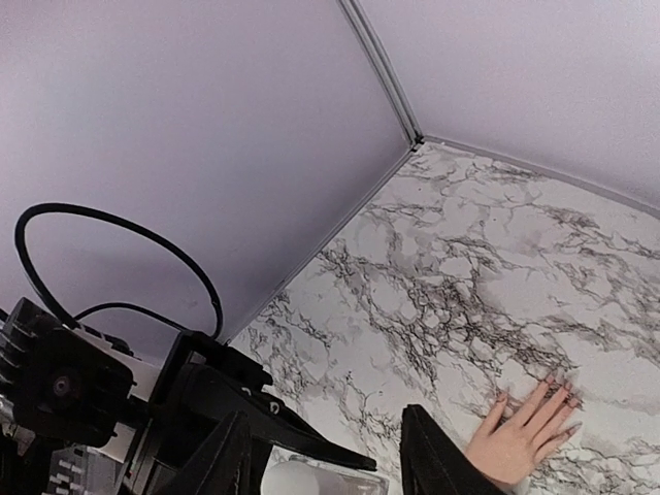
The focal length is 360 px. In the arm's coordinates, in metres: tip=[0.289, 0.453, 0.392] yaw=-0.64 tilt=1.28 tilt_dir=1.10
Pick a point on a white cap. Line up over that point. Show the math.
White cap: at (304, 480)
Where the gripper would land: (475, 483)
Offset right in the picture ≈ 0.000 m
Offset up in the picture ≈ -0.018 m
Picture right, in the arm's axes = (cos(yaw), sin(yaw)) = (cos(-0.64), sin(-0.64)) = (0.802, -0.597)
Picture up, in the arm's axes = (-sin(yaw), cos(yaw)) = (0.597, 0.802)
Move = offset right × picture right + offset up × picture up = 0.000 × (0.802, -0.597) + (-0.018) × (0.597, 0.802) = (-0.011, -0.014) m
New position = tip + move = (0.289, 0.453) + (-0.011, -0.014) = (0.278, 0.439) m
Distance to move = √((-0.011)² + (-0.014)²) = 0.018 m
Already lined up (within 0.02 m)? 0.018 < 0.02, so yes
